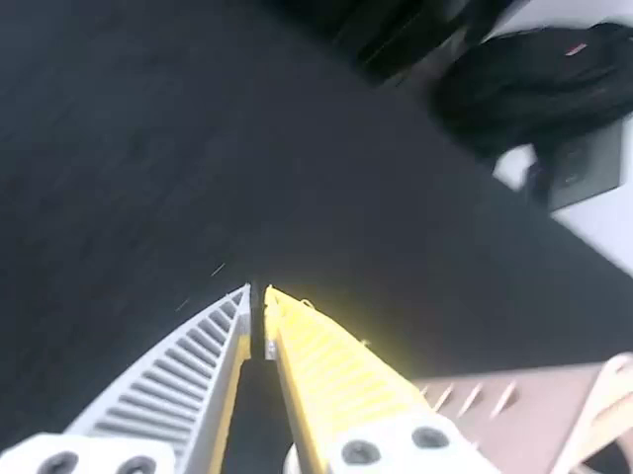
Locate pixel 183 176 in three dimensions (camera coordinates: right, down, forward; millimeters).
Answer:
(-69, -31, 255)

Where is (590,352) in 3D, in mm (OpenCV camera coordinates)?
(212, 90, 334)

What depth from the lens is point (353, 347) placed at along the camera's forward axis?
10.7 cm

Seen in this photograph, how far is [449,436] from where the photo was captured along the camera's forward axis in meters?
0.077

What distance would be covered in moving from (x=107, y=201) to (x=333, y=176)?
5.37 inches

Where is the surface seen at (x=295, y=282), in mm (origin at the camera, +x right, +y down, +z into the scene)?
(-5, 30, 260)

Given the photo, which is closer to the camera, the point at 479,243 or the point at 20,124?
the point at 20,124

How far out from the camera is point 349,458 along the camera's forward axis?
2.90 inches

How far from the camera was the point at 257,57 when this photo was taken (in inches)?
11.81

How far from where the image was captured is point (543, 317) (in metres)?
0.327

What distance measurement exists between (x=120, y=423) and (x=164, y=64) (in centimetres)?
24.0

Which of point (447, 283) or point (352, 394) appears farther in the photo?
point (447, 283)

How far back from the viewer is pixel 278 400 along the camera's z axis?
0.236 m

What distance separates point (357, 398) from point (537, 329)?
0.282m

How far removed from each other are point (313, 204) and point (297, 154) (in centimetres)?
3.5

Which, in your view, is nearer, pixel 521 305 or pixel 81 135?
pixel 81 135

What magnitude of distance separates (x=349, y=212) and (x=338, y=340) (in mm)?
183

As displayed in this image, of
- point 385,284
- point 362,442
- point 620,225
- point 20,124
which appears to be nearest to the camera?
point 362,442

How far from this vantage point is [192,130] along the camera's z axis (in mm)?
266

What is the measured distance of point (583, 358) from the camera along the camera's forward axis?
330mm

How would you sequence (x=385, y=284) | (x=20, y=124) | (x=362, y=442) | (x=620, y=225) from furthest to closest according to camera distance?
(x=620, y=225), (x=385, y=284), (x=20, y=124), (x=362, y=442)

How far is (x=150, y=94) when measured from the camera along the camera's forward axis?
0.264m

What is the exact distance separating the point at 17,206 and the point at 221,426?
0.181 meters
